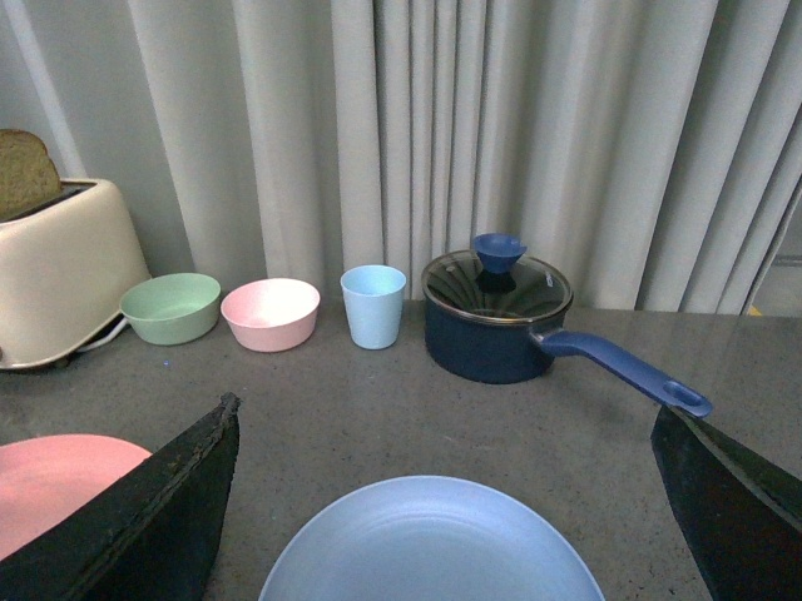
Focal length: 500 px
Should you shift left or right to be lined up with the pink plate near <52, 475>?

Left.

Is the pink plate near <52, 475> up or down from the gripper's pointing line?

Down.

